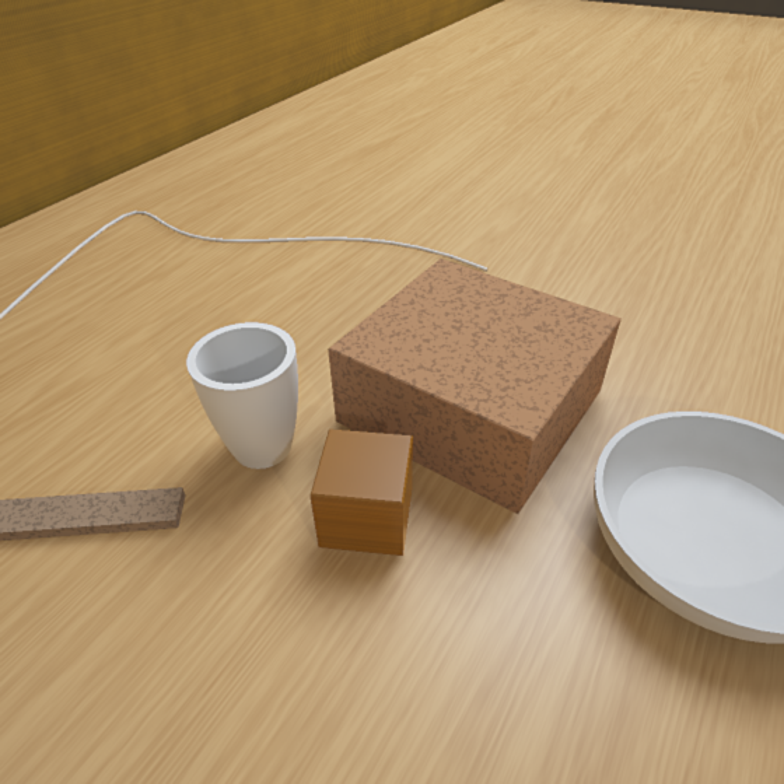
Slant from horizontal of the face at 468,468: 90 degrees
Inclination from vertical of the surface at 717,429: 11 degrees
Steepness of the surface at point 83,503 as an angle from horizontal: 0 degrees
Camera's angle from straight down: 48 degrees
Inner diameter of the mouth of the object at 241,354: 0.05 m
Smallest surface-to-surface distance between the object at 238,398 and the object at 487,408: 0.02 m
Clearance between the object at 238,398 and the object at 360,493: 0.03 m
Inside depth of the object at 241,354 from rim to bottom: 0.07 m
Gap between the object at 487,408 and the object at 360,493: 0.02 m
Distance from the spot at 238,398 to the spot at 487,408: 0.13 m
